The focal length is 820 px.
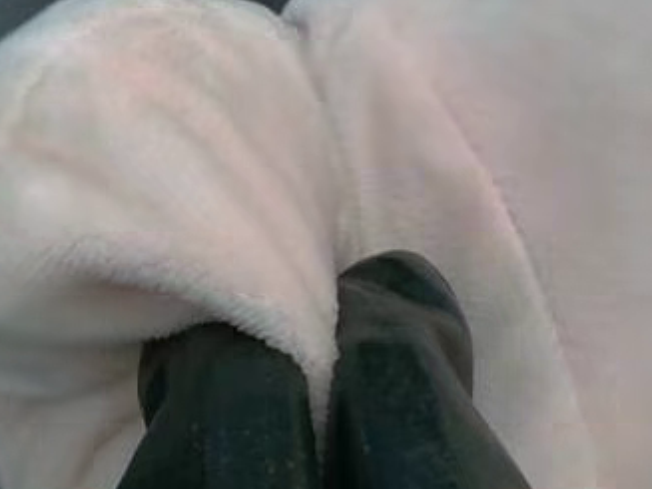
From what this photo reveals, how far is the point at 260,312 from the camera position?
0.072m

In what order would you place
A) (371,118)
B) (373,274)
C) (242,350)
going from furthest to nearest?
(371,118) → (373,274) → (242,350)

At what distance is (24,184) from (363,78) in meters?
0.054

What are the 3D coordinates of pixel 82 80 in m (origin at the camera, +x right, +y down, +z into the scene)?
(-0.027, -0.018, 0.086)

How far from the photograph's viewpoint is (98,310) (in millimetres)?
79

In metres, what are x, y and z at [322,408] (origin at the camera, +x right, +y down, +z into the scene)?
(0.000, 0.014, 0.070)

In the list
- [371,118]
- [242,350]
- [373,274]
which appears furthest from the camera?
[371,118]

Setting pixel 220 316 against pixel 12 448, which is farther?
pixel 12 448

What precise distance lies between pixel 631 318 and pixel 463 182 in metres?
0.027

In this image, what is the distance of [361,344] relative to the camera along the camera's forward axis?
0.239ft

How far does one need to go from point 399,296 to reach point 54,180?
38 millimetres

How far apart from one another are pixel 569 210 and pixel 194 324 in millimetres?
55

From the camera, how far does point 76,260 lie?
0.246ft

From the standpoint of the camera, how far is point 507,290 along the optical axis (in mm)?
102

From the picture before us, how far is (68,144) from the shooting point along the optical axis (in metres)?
0.082

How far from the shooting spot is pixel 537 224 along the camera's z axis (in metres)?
0.108

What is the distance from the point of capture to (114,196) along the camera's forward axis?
3.05 inches

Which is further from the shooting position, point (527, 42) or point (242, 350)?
point (527, 42)

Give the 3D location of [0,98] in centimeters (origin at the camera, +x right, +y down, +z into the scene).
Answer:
(-3.7, -1.7, 8.8)

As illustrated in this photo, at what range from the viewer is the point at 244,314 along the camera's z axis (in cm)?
7.2
